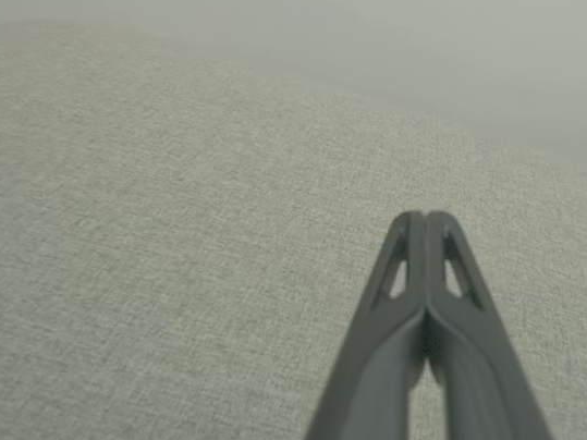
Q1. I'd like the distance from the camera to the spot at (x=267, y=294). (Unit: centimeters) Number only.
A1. 24.9

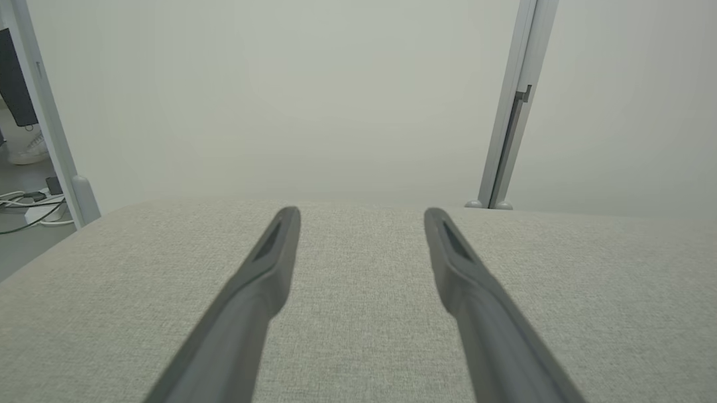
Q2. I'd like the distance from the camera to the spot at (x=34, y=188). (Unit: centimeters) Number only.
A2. 134.1

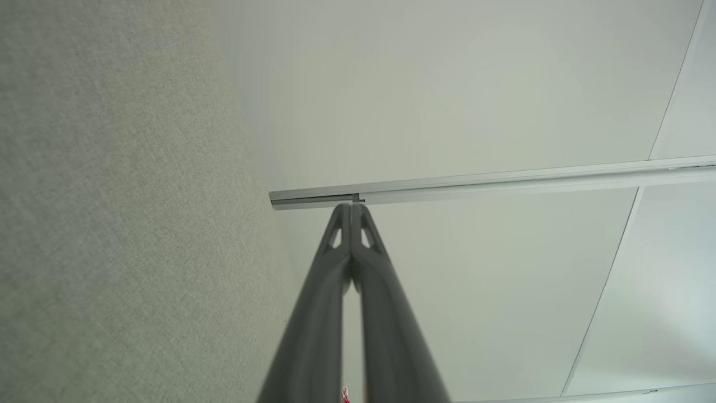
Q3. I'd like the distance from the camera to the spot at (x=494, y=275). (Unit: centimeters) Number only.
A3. 85.0

